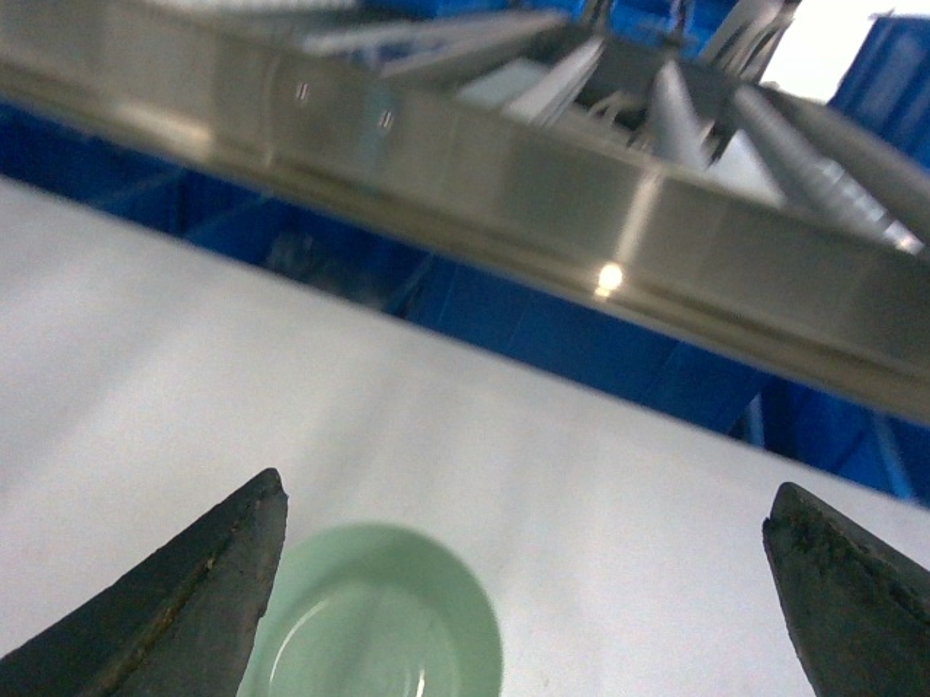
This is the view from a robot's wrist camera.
Relative to the gripper, where exactly is the green bowl at (379, 625): left/right, above/below, ahead/behind?
6.0 centimetres left, 19.1 centimetres down and 10.8 centimetres forward.
